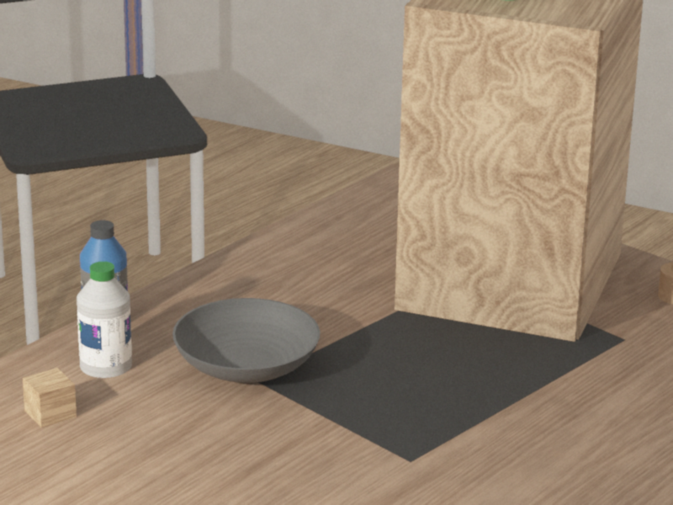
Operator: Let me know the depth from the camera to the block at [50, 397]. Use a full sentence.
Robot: From the viewpoint of this photo, the block at [50, 397] is 2.35m away.
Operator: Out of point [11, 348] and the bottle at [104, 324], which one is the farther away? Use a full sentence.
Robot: Of point [11, 348] and the bottle at [104, 324], the one with the larger depth is point [11, 348].
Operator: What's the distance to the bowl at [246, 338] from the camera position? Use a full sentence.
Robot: The distance between the lens and the bowl at [246, 338] is 2.54m.
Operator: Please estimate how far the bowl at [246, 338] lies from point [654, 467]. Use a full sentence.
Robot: Measured point to point, the bowl at [246, 338] and point [654, 467] are 0.56m apart.
